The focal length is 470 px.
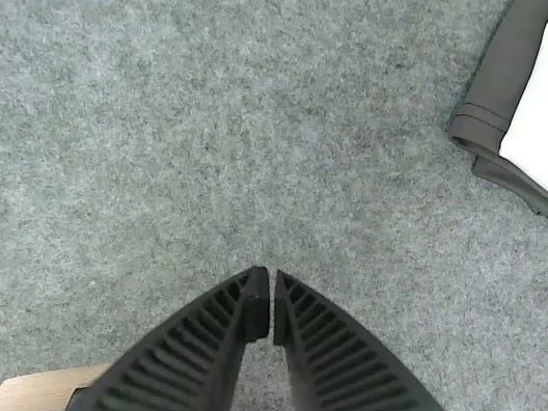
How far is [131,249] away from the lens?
0.789 ft

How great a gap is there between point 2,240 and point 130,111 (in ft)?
0.287

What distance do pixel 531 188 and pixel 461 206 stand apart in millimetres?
37

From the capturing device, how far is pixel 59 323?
240 mm

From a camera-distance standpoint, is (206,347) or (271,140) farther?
(271,140)

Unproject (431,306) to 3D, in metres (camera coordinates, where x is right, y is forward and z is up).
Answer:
(0.089, 0.260, -0.057)

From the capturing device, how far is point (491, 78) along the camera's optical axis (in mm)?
237

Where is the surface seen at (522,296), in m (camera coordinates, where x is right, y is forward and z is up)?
(0.146, 0.268, -0.053)

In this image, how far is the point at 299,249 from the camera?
0.819 feet

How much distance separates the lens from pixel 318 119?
0.248 meters

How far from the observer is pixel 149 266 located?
0.241 m

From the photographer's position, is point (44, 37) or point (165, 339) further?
point (44, 37)

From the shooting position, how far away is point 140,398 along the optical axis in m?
0.084

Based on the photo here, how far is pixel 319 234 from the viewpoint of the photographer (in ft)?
0.823

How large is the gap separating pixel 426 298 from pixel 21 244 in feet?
0.697

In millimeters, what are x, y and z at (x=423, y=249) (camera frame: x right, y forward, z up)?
(84, 259, -25)

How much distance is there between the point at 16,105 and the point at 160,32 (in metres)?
0.077

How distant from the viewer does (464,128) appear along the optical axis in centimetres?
23.6

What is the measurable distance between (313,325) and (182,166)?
0.153 metres

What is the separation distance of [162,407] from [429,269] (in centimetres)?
20.6
